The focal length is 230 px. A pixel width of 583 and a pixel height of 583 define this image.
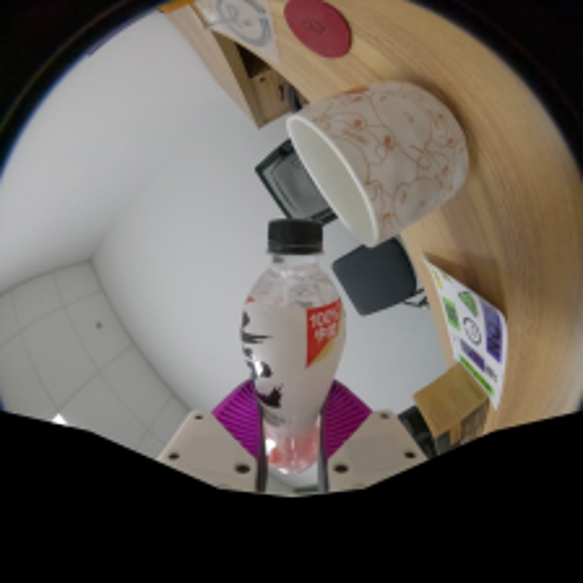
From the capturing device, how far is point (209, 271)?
1.458 metres

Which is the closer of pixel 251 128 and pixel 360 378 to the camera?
pixel 251 128

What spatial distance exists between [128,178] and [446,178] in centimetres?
169.9

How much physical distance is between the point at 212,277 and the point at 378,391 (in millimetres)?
1566

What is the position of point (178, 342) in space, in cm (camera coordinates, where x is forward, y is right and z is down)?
(162.6, -90.7, 41.1)

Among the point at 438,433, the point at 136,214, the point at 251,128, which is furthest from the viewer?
the point at 136,214

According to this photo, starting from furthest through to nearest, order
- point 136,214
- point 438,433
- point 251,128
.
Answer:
point 136,214
point 251,128
point 438,433

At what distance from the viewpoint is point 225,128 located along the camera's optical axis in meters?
1.183

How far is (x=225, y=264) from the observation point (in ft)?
4.721

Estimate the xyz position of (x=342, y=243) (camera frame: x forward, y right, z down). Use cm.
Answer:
(137.0, 31.2, -29.4)

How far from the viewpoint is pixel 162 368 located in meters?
1.718

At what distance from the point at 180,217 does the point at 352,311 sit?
1.330 meters

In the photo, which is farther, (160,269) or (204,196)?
(160,269)

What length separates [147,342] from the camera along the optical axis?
1.658 m

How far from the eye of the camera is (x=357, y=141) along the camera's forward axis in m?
0.072

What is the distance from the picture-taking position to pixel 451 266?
0.631 feet

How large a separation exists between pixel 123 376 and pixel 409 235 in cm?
204.6

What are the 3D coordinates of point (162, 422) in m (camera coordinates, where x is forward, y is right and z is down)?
(1.458, -1.109, 1.135)

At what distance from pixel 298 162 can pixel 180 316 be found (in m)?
1.348

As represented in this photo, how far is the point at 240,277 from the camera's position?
1456 millimetres

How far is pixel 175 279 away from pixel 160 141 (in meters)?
0.983

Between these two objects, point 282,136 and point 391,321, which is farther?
point 391,321

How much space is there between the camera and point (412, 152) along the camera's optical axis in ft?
0.237
